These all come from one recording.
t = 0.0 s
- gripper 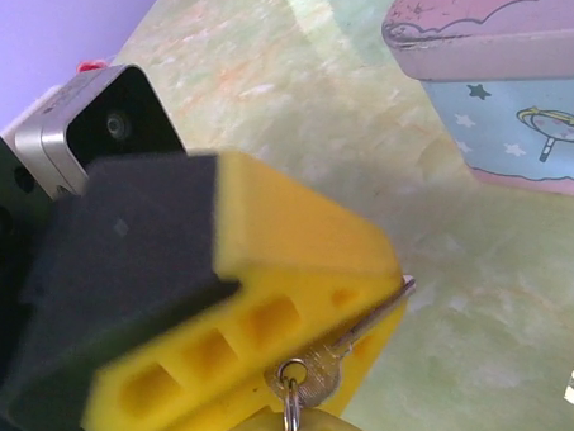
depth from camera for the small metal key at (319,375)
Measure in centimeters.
9.1
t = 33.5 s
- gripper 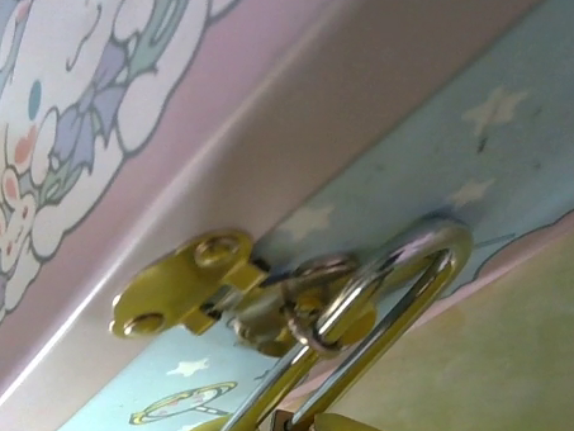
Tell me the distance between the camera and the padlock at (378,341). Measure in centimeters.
7.7
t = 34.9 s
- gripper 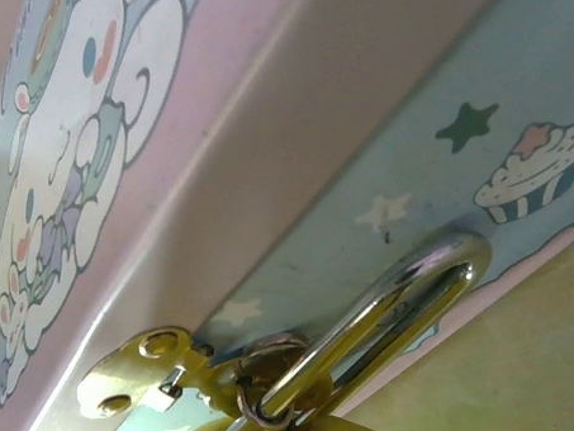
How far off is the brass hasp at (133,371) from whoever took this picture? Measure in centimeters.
7.1
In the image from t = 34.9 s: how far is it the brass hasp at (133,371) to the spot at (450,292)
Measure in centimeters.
4.9
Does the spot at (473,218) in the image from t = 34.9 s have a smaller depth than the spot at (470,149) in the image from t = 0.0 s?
Yes.
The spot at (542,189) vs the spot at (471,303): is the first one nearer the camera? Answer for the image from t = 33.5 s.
Yes.
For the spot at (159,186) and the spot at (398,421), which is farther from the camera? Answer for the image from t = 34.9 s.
spot at (398,421)
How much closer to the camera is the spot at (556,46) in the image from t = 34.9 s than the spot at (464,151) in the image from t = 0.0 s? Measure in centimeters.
12.8
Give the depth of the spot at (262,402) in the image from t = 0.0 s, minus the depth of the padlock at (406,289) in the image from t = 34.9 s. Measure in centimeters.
2.0
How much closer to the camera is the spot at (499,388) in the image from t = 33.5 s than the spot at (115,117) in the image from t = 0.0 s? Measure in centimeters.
5.8
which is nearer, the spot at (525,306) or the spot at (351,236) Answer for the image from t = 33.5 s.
spot at (351,236)
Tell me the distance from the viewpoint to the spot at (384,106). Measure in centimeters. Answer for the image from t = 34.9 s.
5.1
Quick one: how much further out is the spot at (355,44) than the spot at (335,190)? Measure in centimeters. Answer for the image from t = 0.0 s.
5.4
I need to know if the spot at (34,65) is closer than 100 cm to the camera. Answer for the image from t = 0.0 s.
Yes.
